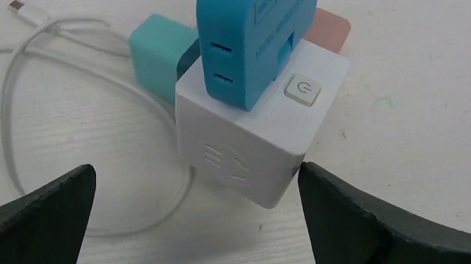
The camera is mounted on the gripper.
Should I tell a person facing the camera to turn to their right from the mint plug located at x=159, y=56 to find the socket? no
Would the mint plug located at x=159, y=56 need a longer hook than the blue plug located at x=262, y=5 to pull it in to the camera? yes
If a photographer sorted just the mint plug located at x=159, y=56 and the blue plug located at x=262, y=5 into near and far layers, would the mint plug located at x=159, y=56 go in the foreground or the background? the background
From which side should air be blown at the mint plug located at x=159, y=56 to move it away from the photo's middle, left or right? right
